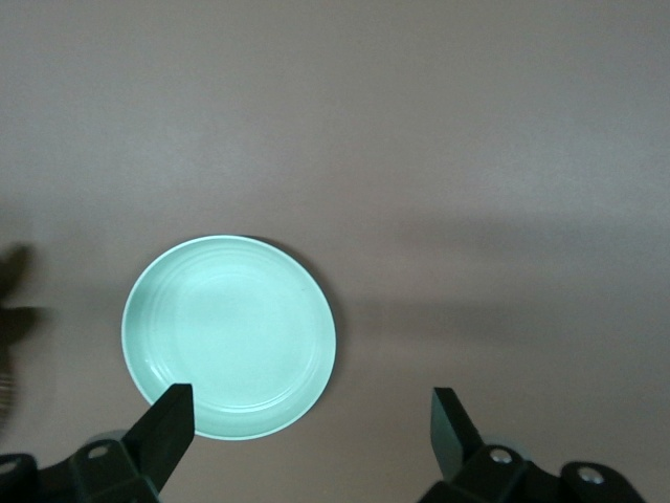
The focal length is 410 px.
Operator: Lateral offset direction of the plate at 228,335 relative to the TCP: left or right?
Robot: Left
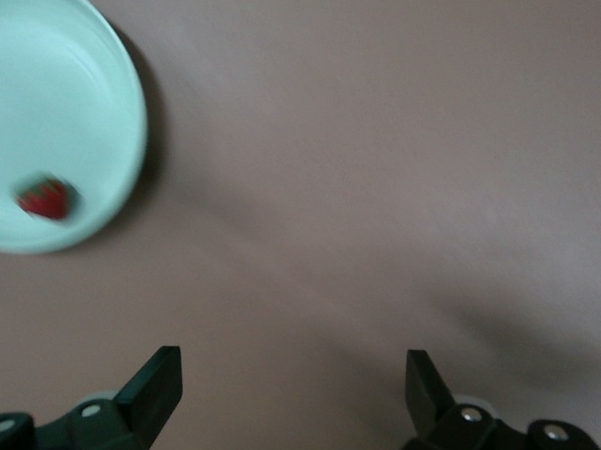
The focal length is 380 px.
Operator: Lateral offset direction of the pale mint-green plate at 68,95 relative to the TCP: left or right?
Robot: Left
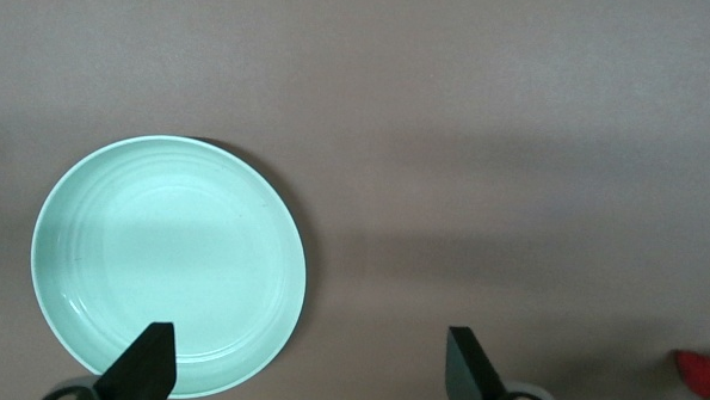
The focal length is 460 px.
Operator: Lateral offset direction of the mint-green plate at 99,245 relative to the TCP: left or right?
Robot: Left
